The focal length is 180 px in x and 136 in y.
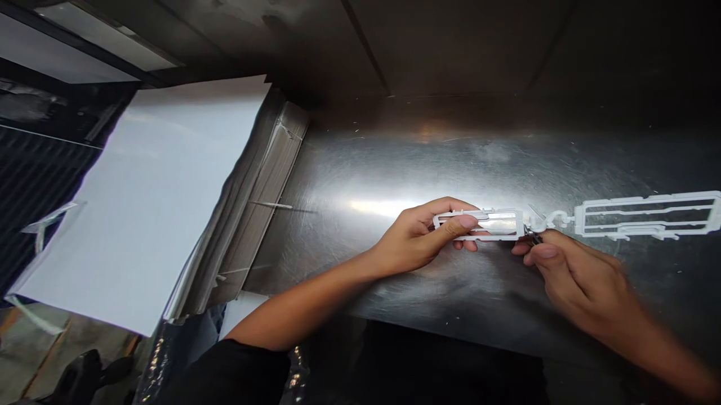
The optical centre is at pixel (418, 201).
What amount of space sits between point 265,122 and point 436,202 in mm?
357

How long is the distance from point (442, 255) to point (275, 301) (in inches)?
9.27

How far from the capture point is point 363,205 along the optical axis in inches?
12.50

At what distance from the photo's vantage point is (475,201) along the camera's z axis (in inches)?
11.27

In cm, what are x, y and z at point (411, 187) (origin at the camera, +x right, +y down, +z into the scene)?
(-1.2, -3.3, 31.0)

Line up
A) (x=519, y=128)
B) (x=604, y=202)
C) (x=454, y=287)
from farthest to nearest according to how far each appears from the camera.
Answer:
1. (x=519, y=128)
2. (x=454, y=287)
3. (x=604, y=202)

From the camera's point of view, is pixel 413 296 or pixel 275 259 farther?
pixel 275 259

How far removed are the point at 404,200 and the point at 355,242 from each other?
0.415 ft

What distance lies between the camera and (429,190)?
0.997 ft

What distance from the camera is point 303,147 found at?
1.253 ft

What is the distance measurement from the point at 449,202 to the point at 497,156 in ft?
0.610

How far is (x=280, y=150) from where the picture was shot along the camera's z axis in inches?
13.34

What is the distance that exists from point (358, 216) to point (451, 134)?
0.849 ft

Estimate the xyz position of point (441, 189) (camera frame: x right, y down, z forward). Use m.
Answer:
(0.038, -0.028, 0.300)

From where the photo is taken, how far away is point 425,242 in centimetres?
17.5

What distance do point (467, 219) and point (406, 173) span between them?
186mm

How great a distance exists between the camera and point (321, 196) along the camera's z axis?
34.0 cm

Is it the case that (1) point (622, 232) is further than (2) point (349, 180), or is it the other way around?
(2) point (349, 180)

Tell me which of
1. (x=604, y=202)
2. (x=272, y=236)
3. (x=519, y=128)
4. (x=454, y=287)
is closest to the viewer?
(x=604, y=202)

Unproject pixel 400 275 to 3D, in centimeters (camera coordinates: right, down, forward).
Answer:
(-2.8, 15.2, 27.8)

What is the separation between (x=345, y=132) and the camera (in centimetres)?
36.9

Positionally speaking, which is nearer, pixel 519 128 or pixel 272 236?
pixel 519 128

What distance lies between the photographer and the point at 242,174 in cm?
28.4
